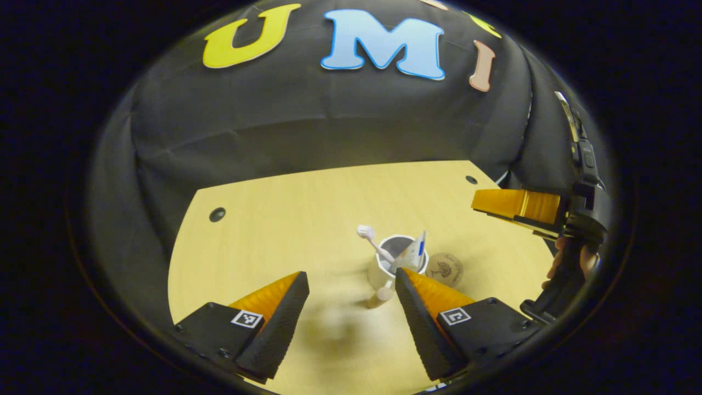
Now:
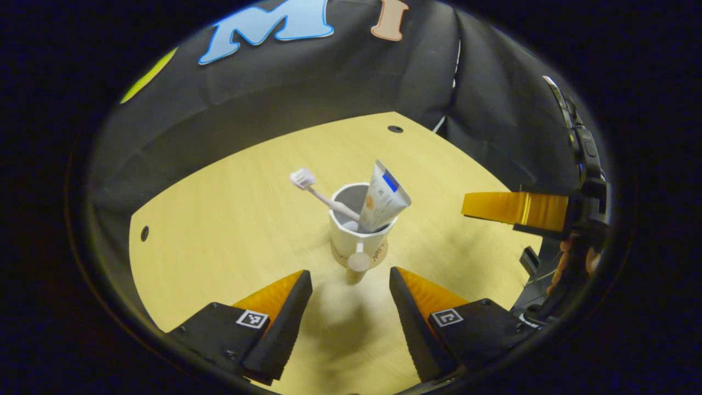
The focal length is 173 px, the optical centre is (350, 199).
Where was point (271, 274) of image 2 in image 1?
hidden
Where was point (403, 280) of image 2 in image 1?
on the gripper
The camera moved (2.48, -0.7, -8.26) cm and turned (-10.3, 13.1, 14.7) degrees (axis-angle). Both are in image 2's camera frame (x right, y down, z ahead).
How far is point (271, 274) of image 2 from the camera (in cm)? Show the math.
Same point in image 1: hidden, so can't triangulate
Depth ≈ 22.2 cm
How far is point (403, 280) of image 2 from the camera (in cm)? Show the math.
Same point in image 1: it moves with the camera, so can't triangulate
Depth ≈ 11.2 cm
